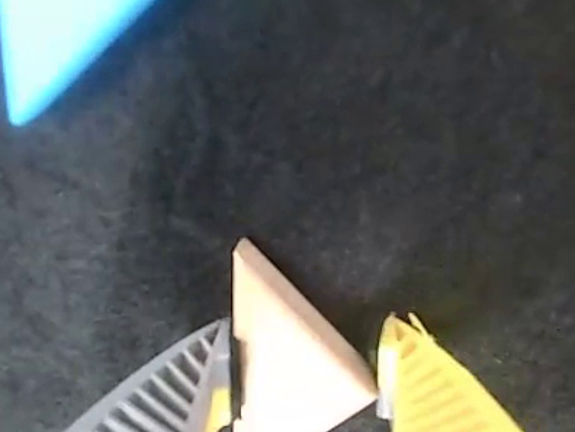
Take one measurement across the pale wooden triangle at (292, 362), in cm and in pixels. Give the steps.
True size ≈ 2.2 cm
Edges: (240, 363), (366, 362)
Size in the image = √((366 - 240)² + (363 - 362)²) = 126 px
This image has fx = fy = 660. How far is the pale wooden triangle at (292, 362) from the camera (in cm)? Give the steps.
Distance from the camera = focal length · true size / size in the image = 660 · 2.2 / 126 = 11.5 cm
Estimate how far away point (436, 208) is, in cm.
10.4
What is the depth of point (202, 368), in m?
0.107
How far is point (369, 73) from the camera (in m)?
0.094
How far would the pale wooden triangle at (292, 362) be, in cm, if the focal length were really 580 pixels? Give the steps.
Distance from the camera = focal length · true size / size in the image = 580 · 2.2 / 126 = 10.1 cm
